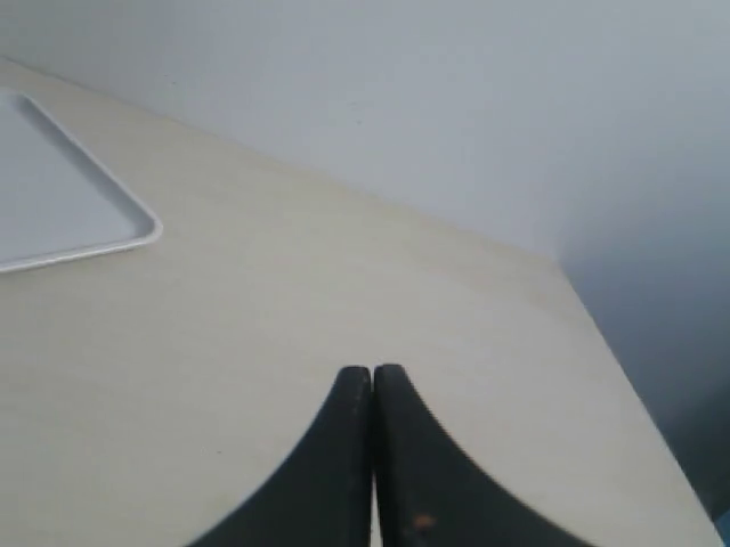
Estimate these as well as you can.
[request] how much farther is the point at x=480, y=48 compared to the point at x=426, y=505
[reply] 55.0 cm
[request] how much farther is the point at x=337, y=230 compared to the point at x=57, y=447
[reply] 31.2 cm
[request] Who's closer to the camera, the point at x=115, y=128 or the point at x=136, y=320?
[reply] the point at x=136, y=320
